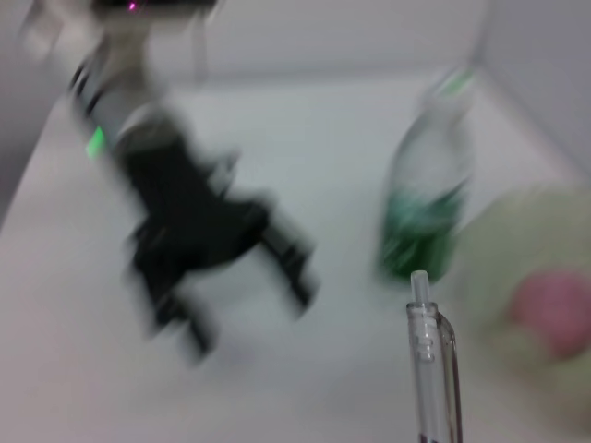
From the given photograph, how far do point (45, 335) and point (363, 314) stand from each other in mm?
256

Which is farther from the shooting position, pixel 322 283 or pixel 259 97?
pixel 259 97

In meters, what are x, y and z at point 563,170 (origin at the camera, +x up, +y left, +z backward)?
(0.057, -0.283, -0.610)

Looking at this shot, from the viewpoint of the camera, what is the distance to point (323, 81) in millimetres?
831

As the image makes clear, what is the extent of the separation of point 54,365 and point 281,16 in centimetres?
53.9

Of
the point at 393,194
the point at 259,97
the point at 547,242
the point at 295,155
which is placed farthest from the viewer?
the point at 259,97

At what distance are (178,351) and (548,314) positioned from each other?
277mm

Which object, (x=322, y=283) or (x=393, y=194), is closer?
(x=393, y=194)

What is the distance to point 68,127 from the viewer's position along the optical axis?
2.401 ft

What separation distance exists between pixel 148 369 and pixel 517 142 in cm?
51.6

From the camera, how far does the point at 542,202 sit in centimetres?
49.4

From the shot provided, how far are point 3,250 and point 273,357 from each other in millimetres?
291

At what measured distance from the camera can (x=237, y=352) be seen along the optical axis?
43.4 centimetres

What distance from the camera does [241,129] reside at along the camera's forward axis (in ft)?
2.407

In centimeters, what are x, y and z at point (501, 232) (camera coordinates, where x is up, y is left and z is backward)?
(-0.8, -17.4, -49.0)

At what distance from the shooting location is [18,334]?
17.67 inches

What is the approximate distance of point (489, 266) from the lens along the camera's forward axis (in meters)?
0.485

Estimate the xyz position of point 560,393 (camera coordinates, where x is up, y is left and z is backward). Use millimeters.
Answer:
(-122, -184, -402)

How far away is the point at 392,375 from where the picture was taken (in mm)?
418

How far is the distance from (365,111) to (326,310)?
0.389 m

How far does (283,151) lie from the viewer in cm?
68.7

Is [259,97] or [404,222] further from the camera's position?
[259,97]

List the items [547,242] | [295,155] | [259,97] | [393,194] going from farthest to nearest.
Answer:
[259,97] > [295,155] > [547,242] > [393,194]
